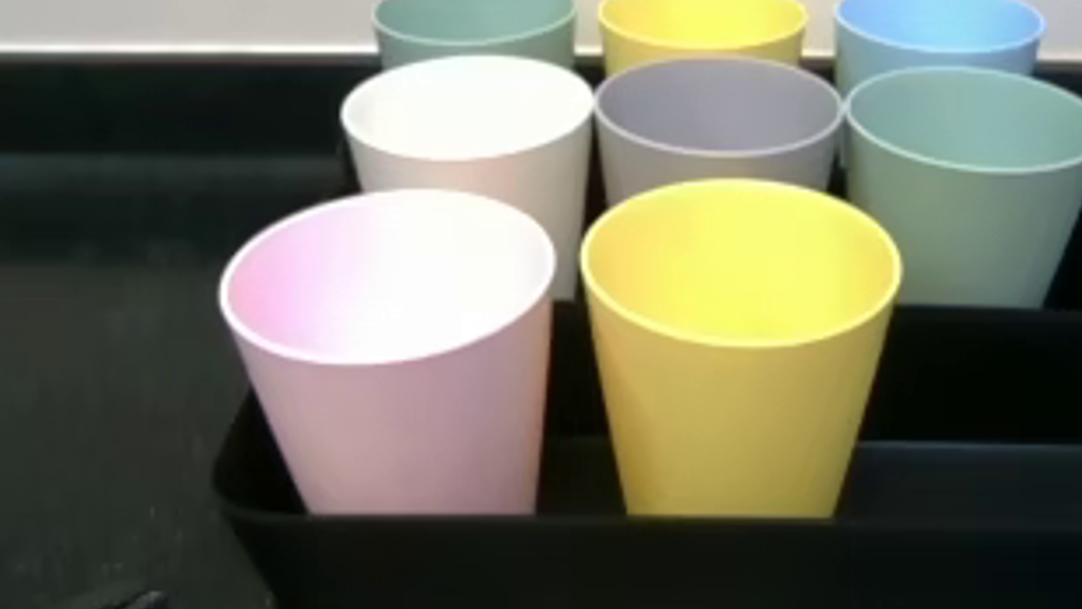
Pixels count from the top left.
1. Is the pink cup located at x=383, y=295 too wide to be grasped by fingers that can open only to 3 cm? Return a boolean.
True
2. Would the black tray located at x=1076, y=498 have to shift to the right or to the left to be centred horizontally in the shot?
left
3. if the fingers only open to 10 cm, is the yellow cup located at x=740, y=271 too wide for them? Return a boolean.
False
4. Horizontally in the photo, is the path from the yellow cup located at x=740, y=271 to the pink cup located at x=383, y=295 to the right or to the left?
left
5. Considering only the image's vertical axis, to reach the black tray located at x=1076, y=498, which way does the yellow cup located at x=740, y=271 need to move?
down
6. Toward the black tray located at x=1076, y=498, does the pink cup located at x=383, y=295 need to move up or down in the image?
down
